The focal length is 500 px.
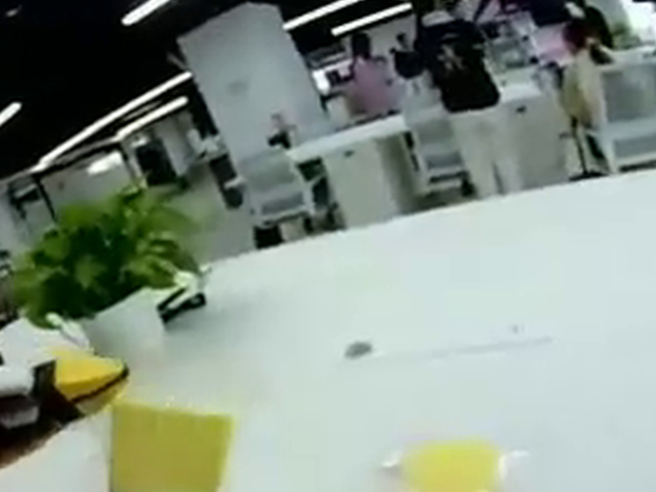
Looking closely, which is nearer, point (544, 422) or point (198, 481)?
point (198, 481)

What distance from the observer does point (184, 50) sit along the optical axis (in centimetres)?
556.1

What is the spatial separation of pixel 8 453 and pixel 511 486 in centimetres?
39.9

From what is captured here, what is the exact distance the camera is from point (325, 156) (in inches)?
129.23

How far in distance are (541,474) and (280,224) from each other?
3401mm

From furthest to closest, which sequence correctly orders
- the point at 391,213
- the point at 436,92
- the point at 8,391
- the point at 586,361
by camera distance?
the point at 391,213, the point at 436,92, the point at 586,361, the point at 8,391

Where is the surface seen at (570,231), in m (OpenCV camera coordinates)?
(0.423, -0.044, 0.792)

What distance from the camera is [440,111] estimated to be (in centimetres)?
297.8

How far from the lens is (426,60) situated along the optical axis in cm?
270.3

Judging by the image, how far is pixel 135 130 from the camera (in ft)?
17.793

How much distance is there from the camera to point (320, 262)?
106.3 cm

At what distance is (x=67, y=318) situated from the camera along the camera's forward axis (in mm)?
791

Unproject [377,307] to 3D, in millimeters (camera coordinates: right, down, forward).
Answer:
(77, 90, 762)

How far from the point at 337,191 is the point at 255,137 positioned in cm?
275.3

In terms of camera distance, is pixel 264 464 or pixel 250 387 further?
pixel 250 387

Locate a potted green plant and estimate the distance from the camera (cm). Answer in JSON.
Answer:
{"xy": [106, 269], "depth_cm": 76.9}

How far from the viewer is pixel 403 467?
0.416m

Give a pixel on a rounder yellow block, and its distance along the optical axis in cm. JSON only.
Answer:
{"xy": [450, 488], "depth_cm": 32.8}

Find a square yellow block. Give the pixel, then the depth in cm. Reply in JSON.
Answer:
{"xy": [170, 450], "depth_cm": 30.3}

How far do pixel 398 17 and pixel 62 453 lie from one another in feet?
22.251
